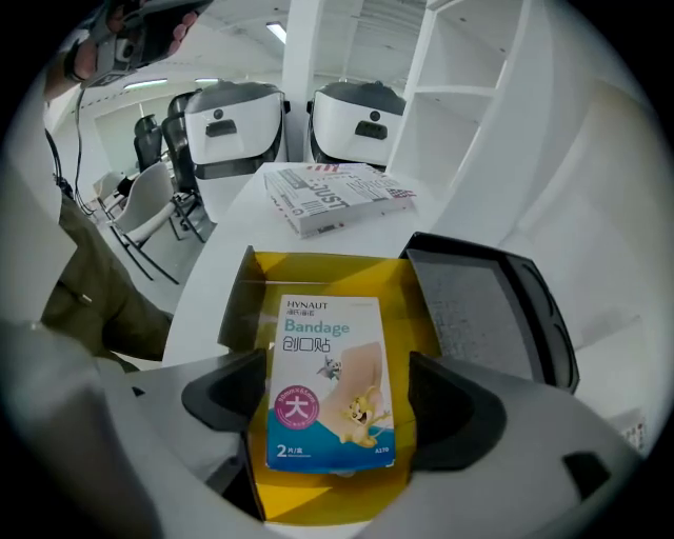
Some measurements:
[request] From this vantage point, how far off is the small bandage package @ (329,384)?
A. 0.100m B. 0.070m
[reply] A
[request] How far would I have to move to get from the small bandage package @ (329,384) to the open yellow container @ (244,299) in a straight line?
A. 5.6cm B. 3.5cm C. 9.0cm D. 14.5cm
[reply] C
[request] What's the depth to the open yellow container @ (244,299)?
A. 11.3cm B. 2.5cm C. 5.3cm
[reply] A
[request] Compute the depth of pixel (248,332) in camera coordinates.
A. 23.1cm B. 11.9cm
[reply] B
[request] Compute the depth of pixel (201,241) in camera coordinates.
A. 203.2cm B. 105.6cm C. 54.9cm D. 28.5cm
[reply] B
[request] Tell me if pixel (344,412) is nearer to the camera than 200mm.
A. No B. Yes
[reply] B
